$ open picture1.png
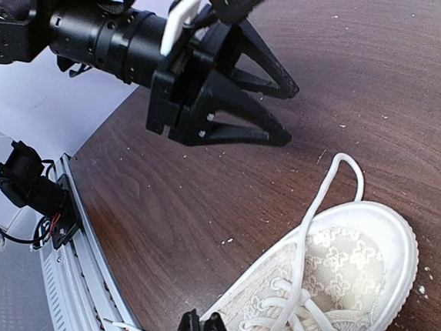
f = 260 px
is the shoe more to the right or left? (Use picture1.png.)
right
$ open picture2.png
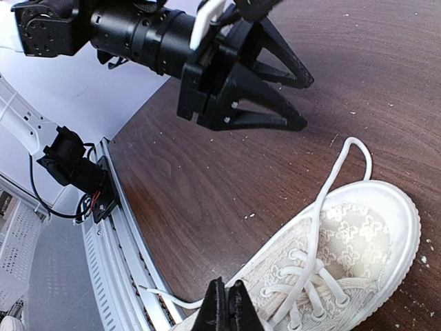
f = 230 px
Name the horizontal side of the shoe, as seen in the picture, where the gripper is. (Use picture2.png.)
left
